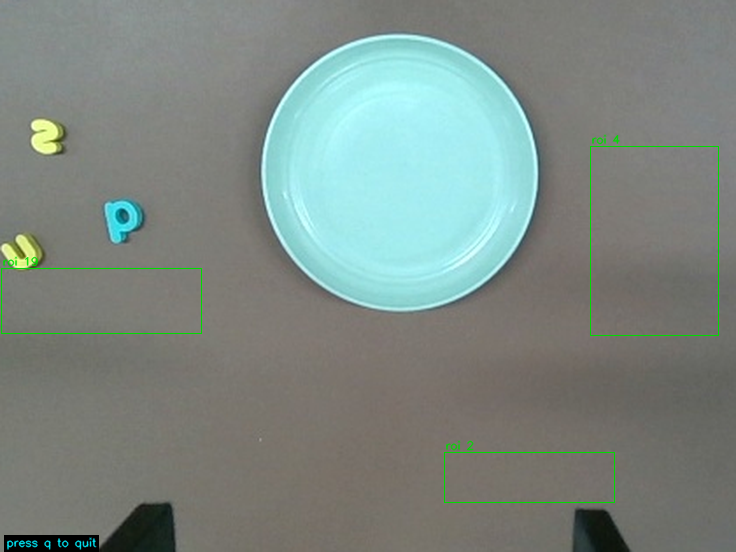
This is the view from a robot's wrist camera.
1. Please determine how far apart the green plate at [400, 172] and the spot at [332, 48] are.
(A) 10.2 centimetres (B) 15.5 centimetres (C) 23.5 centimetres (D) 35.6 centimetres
A
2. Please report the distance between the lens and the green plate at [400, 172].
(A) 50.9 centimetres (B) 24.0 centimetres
A
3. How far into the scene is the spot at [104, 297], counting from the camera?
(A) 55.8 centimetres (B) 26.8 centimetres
A
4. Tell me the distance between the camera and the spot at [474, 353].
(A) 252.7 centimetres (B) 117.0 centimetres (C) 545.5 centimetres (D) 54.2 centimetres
D
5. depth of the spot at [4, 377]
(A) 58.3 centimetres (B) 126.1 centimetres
A
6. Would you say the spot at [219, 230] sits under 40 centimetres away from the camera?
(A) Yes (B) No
B
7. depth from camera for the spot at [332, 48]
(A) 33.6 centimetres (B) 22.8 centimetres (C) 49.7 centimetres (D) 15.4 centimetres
C
